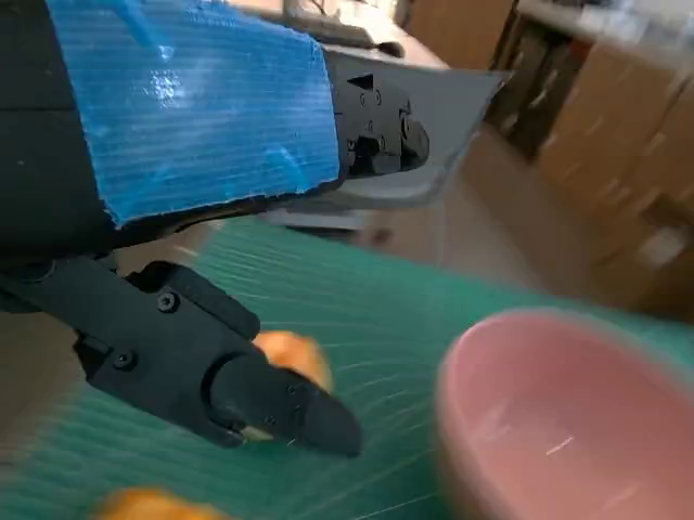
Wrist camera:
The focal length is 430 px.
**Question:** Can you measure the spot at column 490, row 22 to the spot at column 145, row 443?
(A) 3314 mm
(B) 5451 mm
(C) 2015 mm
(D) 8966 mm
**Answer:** (A) 3314 mm

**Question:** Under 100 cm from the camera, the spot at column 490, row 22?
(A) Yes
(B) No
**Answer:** (B) No

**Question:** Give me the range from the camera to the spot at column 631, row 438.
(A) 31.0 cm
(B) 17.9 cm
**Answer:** (A) 31.0 cm

